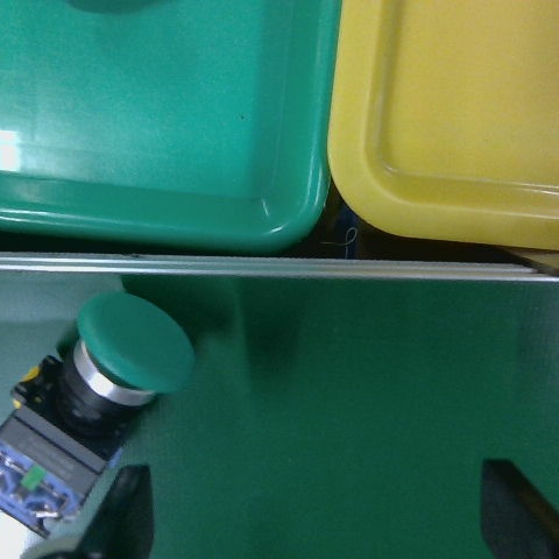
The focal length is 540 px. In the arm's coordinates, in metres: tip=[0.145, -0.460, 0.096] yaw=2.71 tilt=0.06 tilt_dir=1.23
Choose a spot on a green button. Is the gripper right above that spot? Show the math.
Green button: pixel (97, 397)
Going straight down, the gripper lands at: (305, 423)
Offset right in the image ≈ -0.064 m
Offset up in the image ≈ 0.022 m
Image right, in the arm's axes = (cos(yaw), sin(yaw)) = (cos(2.71), sin(2.71)) = (-0.908, 0.418)
Image up, in the arm's axes = (-sin(yaw), cos(yaw)) = (-0.418, -0.908)
Move = offset right × image right + offset up × image up = -0.064 × (-0.908, 0.418) + 0.022 × (-0.418, -0.908) = (0.049, -0.047) m
Goal = tip + move = (0.145, -0.460) + (0.049, -0.047) = (0.194, -0.507) m
Distance to move = √(0.049² + (-0.047)²) = 0.068 m
Lined up (within 0.02 m)? 0.068 ≥ 0.02, so no
